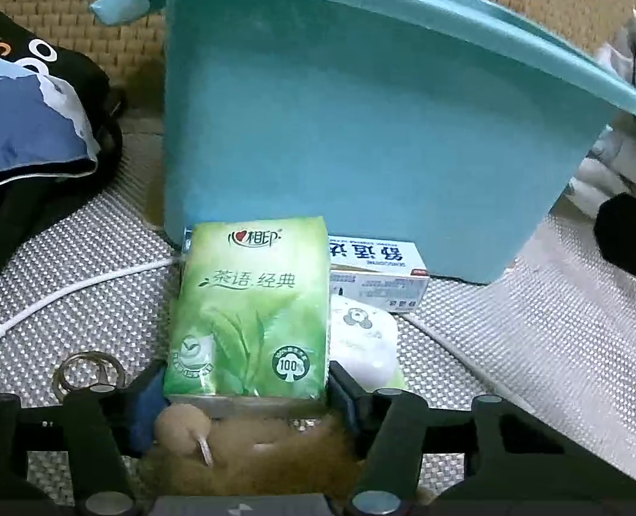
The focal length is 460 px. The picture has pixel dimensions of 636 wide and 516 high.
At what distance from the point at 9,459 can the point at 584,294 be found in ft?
1.178

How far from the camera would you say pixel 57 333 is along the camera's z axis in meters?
0.173

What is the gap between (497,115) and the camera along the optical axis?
7.63 inches

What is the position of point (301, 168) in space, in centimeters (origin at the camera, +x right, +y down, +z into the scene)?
(-0.7, -4.1, 20.5)

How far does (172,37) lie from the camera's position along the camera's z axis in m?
0.160

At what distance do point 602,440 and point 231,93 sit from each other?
0.839 ft

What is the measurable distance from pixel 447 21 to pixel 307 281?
0.359ft

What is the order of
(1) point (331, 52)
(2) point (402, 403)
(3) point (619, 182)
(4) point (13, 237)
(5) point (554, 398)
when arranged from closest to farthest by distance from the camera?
(2) point (402, 403)
(1) point (331, 52)
(4) point (13, 237)
(5) point (554, 398)
(3) point (619, 182)

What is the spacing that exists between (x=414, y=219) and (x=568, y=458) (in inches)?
6.96

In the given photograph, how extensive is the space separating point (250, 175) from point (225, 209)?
22 millimetres

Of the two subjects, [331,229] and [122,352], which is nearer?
[122,352]

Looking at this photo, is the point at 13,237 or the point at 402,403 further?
the point at 13,237

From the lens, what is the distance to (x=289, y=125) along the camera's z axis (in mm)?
188

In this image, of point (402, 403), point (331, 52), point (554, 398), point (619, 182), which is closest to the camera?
point (402, 403)

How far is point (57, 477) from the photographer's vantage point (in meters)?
0.125

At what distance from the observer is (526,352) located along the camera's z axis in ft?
0.807

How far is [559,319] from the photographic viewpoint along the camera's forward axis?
0.277 meters

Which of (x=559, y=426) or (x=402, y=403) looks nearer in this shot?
(x=402, y=403)

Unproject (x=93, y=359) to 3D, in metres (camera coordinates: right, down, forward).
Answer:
(-0.091, 0.043, 0.170)

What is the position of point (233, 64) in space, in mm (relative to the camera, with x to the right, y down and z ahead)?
(-31, -75, 165)

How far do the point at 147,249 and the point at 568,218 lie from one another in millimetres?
365

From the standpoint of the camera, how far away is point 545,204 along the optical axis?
0.243 meters

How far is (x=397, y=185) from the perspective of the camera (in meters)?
0.218
